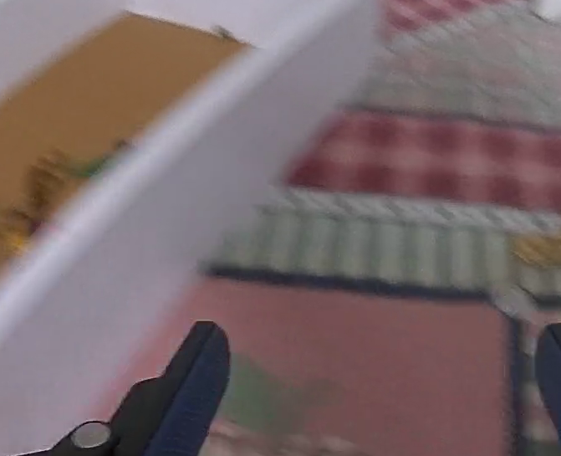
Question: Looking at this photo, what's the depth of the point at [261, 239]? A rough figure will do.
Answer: It's 13 inches away.

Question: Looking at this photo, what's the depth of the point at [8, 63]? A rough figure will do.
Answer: It's 17 inches away.

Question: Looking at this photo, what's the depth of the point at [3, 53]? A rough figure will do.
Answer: It's 17 inches away.

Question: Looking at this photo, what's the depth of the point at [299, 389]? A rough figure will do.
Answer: It's 10 inches away.

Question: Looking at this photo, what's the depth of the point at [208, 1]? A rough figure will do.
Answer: It's 18 inches away.

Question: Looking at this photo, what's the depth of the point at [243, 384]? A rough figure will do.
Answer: It's 10 inches away.

